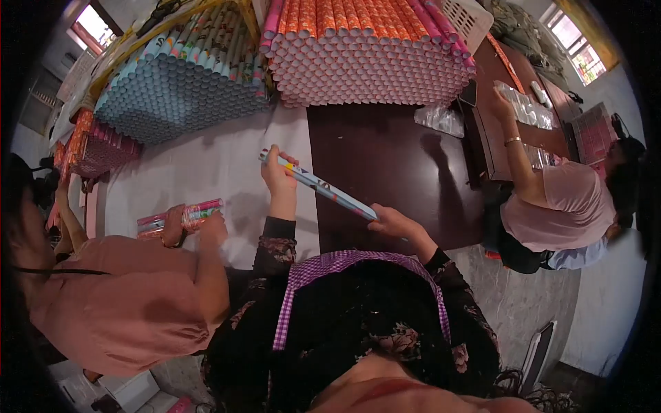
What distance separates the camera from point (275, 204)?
442 millimetres

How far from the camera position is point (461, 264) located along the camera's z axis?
4.417ft

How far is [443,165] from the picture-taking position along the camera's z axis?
67.9 centimetres

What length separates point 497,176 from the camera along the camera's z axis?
0.577 m

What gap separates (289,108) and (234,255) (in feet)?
1.727

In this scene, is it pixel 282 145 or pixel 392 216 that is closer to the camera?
pixel 392 216

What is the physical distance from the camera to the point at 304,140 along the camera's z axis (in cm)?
66.6

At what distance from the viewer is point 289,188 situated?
1.484 ft

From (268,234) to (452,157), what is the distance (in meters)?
0.677

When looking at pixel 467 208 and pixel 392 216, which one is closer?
pixel 392 216

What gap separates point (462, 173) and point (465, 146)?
0.110 meters

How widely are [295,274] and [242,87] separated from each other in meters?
0.553

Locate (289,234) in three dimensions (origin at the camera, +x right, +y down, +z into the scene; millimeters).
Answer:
(-89, 59, 458)

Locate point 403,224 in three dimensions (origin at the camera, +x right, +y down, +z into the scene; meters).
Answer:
(0.172, 0.039, 0.472)

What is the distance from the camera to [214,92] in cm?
51.0

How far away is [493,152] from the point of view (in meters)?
0.581

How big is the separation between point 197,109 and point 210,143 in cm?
14.9

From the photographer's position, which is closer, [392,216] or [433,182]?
[392,216]

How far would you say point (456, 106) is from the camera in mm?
694

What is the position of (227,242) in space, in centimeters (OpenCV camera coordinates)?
(-33.1, 11.2, 61.9)

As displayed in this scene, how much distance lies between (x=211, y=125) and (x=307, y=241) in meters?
0.572
